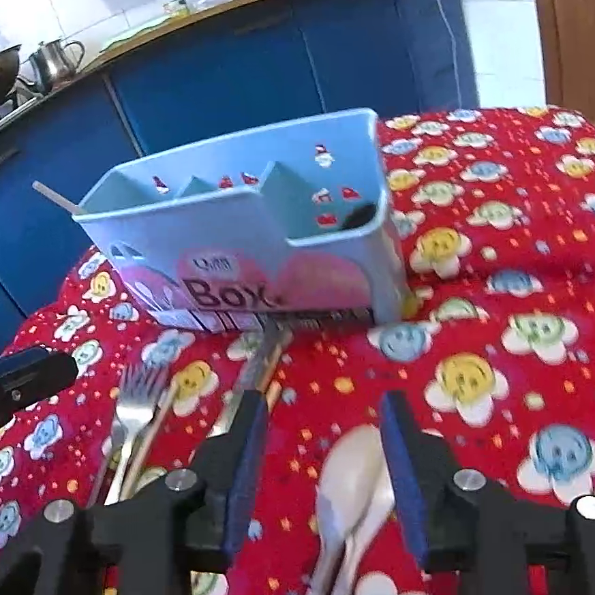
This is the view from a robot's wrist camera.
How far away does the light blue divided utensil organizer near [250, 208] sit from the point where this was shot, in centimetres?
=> approximately 19.0 centimetres
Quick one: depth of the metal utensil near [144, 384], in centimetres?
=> approximately 25.0 centimetres
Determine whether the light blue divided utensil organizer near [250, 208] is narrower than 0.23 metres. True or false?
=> true
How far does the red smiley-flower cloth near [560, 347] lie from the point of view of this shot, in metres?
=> approximately 0.187 metres
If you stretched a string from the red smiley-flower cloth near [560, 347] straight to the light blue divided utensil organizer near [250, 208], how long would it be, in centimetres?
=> approximately 16.8 centimetres
